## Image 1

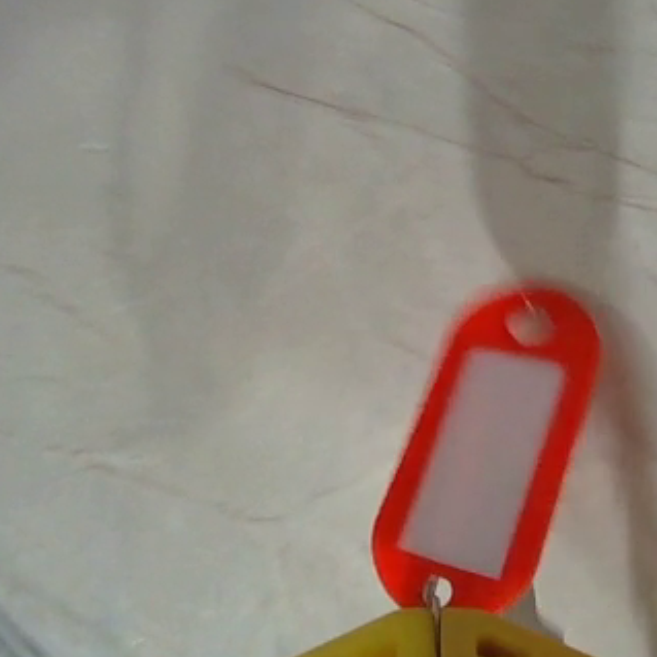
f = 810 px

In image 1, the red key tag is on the right.
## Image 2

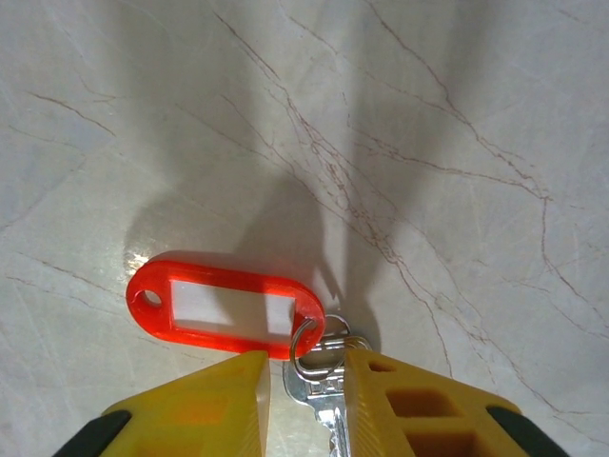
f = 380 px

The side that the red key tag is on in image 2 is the left.
